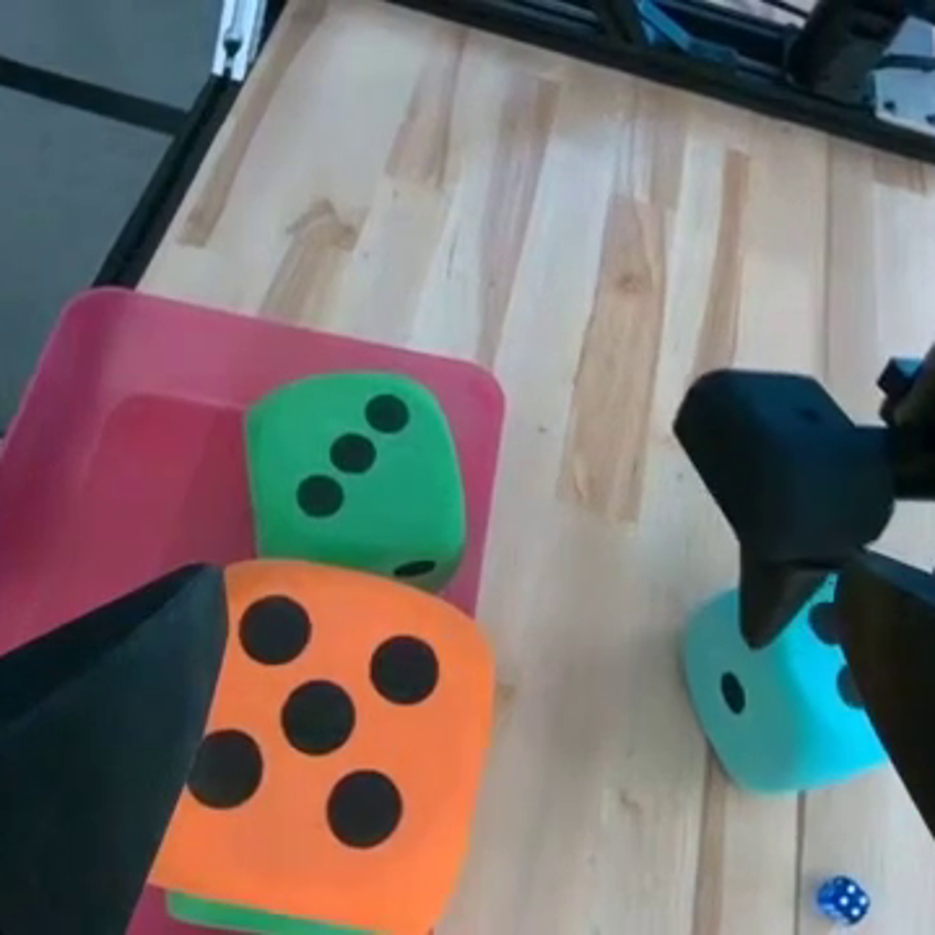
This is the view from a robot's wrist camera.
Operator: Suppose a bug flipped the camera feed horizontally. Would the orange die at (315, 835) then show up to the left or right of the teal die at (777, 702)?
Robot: right
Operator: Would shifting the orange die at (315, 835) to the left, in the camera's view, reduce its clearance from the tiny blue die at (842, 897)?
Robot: no
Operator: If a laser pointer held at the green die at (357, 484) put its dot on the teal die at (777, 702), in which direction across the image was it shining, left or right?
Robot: right
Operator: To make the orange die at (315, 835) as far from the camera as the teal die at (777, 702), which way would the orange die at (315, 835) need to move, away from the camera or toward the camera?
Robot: away from the camera
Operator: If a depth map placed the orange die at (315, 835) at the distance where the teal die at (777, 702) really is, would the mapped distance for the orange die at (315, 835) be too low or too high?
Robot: too high
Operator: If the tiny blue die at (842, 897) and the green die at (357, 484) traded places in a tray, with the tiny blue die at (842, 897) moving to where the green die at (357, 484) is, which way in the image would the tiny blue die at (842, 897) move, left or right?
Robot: left
